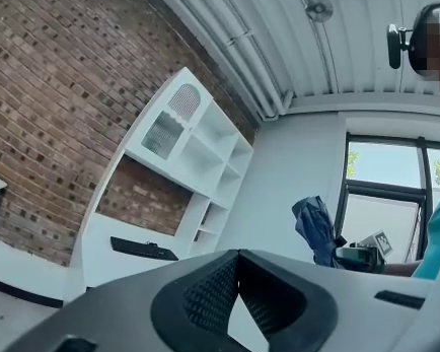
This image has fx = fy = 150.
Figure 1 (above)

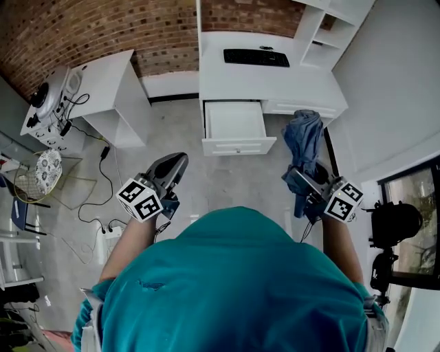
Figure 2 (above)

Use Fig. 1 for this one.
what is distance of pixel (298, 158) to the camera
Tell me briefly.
Pixel (298, 158) sits about 161 centimeters away.
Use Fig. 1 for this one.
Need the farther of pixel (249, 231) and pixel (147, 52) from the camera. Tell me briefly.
Pixel (249, 231) is the more distant one.
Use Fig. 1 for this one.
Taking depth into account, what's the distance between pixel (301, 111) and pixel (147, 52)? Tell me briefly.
They're about 186 centimeters apart.
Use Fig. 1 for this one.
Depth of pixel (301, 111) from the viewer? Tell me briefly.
The depth is 178 centimeters.
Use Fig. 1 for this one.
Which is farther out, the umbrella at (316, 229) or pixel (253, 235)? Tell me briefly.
Pixel (253, 235) is more distant.
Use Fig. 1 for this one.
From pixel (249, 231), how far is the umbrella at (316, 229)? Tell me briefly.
Looks like 139 centimeters.
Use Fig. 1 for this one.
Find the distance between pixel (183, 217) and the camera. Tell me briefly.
It's 130 centimeters away.
